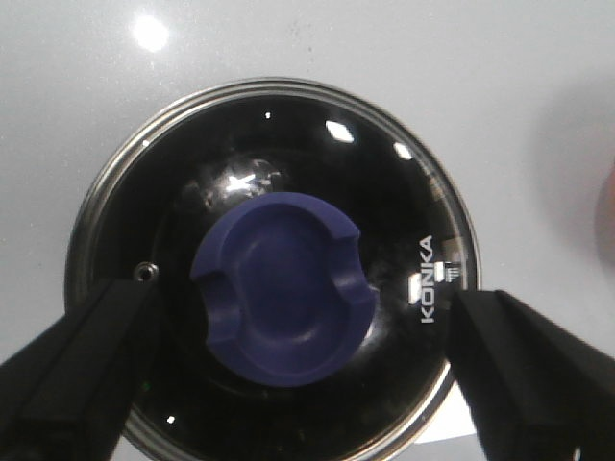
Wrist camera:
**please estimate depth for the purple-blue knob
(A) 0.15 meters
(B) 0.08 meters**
(A) 0.15 meters

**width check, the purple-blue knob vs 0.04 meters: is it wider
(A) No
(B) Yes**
(B) Yes

